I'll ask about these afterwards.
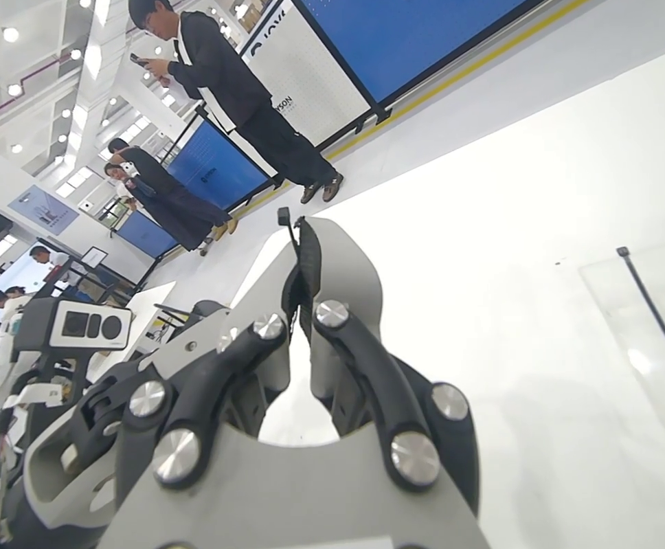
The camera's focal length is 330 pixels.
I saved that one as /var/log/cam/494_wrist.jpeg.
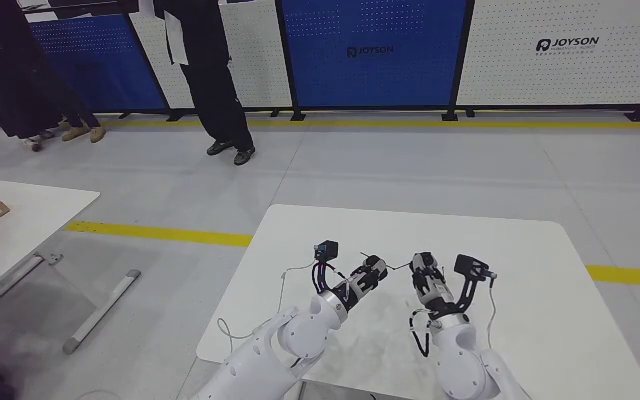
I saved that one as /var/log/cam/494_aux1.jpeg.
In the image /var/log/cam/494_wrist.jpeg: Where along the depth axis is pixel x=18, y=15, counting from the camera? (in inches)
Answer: 123.5 in
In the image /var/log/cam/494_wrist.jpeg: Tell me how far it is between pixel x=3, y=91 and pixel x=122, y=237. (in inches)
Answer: 96.7 in
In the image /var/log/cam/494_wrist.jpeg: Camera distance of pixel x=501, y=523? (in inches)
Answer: 7.8 in
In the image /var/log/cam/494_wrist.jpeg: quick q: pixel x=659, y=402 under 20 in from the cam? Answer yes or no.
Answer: yes
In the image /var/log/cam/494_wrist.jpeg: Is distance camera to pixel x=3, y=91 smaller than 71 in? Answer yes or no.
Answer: no
